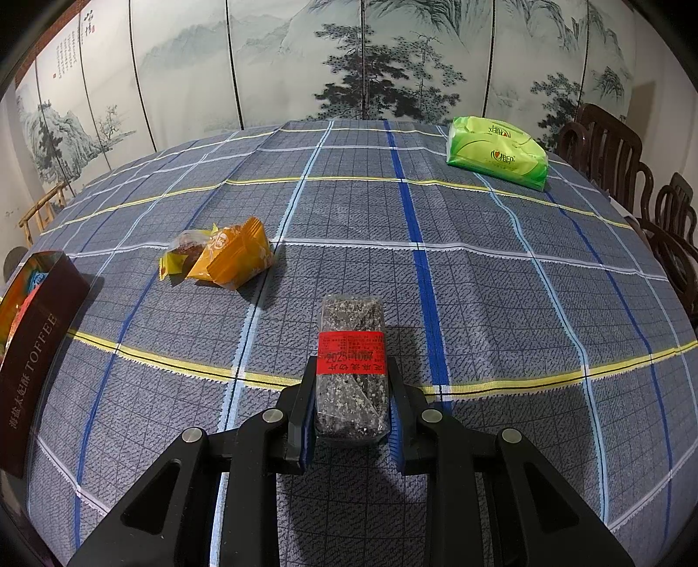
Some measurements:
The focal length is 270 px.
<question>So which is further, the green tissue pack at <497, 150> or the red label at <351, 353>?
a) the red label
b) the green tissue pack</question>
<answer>b</answer>
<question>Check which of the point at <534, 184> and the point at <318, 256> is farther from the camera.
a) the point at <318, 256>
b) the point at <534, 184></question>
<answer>b</answer>
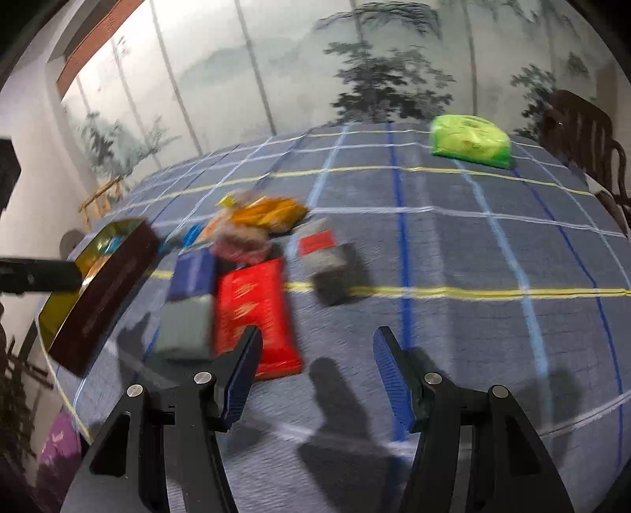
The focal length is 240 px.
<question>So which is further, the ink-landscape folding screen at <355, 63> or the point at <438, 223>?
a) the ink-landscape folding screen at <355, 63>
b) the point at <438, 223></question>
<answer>a</answer>
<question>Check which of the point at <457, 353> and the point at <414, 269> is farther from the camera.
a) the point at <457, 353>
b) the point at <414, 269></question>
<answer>b</answer>
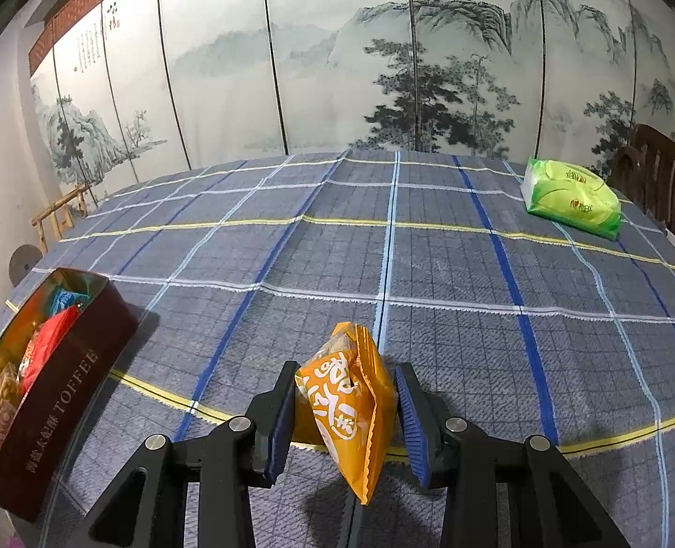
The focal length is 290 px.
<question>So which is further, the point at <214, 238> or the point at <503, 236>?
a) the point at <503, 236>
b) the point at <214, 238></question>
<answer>b</answer>
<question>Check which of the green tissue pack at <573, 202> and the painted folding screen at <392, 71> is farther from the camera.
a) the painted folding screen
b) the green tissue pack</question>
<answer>a</answer>
